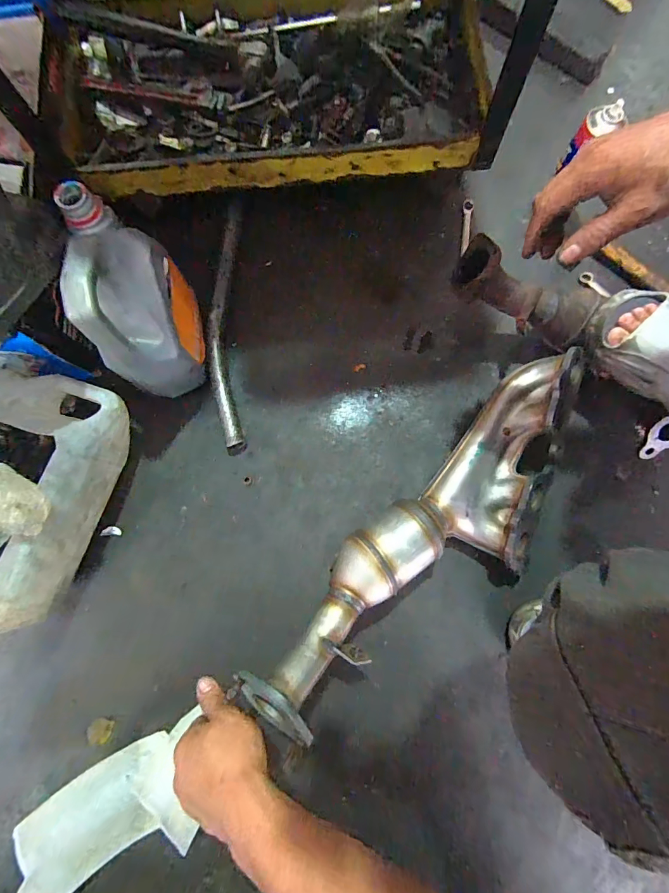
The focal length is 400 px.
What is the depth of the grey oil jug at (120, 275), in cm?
56.0
